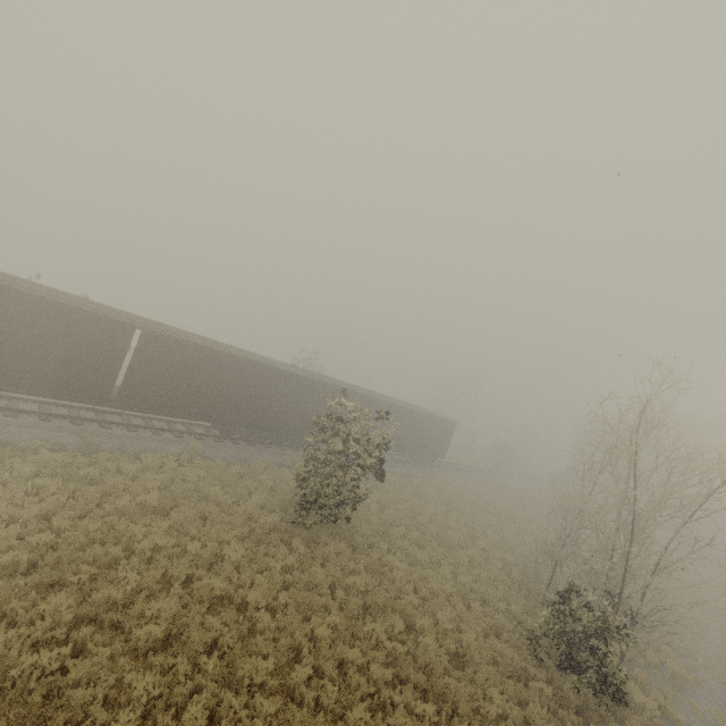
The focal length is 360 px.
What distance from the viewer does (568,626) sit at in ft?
36.1

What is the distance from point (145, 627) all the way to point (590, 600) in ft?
40.5

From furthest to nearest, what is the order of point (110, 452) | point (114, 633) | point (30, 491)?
point (110, 452)
point (30, 491)
point (114, 633)

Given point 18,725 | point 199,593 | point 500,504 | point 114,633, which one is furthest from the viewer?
point 500,504

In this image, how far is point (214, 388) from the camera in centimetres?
1806

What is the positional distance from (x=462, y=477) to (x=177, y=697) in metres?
32.4

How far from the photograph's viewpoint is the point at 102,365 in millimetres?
14766

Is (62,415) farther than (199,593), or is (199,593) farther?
(62,415)

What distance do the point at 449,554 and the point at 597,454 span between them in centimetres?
2934

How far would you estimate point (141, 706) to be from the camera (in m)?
6.32

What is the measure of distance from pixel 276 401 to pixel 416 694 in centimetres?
1463

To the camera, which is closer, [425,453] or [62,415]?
[62,415]

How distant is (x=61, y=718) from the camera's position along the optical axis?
5617 mm

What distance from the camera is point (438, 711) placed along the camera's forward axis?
8.50 meters

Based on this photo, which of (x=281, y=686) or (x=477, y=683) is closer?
(x=281, y=686)

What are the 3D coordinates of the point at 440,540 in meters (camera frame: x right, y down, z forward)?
(3.92, 8.96, 18.33)

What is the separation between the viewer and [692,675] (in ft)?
45.5

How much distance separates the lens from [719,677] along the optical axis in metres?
14.8

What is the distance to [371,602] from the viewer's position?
36.1 ft

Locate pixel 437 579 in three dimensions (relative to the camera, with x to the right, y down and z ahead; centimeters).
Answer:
(296, 861, 1447)

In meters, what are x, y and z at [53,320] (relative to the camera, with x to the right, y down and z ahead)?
(-11.48, -1.58, 13.48)
